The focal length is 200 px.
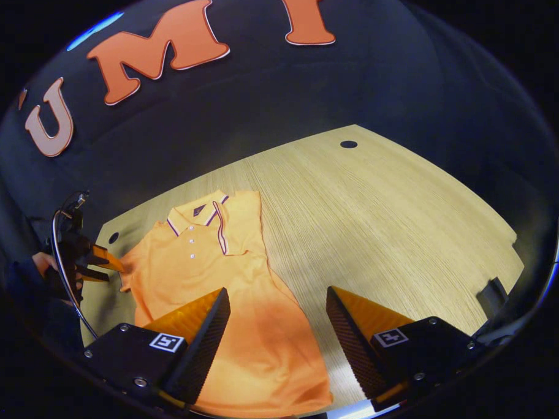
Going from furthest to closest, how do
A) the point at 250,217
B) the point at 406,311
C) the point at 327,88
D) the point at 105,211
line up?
the point at 105,211
the point at 327,88
the point at 250,217
the point at 406,311

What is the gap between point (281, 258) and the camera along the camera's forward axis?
0.306 m

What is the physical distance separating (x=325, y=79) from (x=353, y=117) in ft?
0.666

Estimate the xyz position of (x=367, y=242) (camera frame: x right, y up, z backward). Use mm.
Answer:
(142, -61, -290)

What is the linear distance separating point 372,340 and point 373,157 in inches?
19.67

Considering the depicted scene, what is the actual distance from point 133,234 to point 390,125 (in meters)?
0.989

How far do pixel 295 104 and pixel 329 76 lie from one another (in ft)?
0.499

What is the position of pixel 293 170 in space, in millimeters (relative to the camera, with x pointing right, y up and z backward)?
(36, 113, -491)

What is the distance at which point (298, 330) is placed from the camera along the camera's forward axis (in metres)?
0.209

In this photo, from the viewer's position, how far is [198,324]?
0.286 ft

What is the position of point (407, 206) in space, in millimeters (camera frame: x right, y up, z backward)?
(246, 8, -318)

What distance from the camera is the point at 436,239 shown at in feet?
0.819

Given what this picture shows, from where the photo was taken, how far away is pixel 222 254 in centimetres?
33.0

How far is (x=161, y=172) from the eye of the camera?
0.525 meters

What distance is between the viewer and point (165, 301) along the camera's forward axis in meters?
0.266

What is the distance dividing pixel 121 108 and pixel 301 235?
0.565 meters

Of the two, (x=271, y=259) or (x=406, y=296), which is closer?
(x=406, y=296)

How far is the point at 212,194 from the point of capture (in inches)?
18.60

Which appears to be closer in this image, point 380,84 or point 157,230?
point 157,230

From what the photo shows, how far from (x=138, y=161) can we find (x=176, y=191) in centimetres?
16.8

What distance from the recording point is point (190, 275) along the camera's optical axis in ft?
1.003

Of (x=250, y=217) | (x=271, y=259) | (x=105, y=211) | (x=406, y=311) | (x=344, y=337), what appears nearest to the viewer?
(x=344, y=337)

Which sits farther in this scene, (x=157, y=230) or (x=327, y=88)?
(x=327, y=88)
